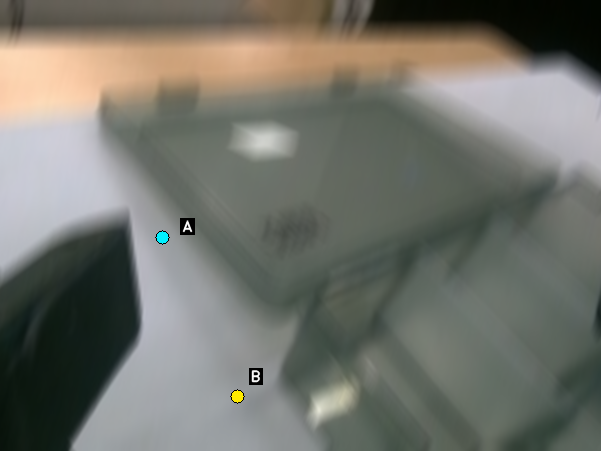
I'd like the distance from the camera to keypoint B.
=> 5.9 inches
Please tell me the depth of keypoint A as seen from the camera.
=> 7.3 inches
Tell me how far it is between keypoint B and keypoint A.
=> 2.7 inches
